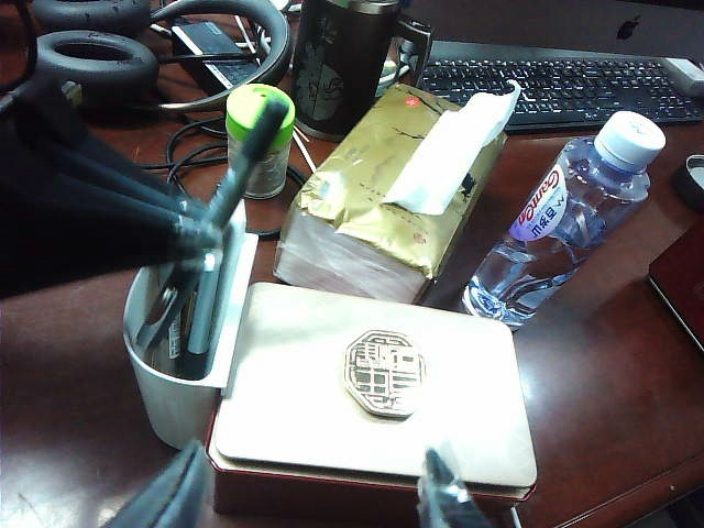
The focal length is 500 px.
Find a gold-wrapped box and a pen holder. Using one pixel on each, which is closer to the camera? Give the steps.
Gold-wrapped box: pixel (348, 242), depth ≈ 31.6 cm
Pen holder: pixel (179, 406), depth ≈ 23.7 cm
Comparison: 23.7 < 31.6
Answer: pen holder
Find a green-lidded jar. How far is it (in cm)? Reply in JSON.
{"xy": [248, 99], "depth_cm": 37.5}
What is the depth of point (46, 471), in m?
0.272
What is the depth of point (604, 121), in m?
0.617
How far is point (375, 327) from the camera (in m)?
0.266
